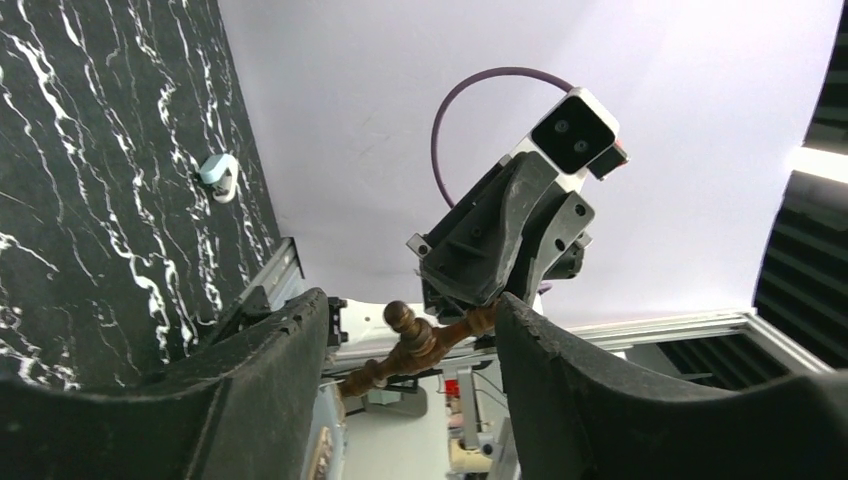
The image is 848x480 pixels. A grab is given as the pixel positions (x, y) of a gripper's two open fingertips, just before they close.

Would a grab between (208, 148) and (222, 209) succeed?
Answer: Yes

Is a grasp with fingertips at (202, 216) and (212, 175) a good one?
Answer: No

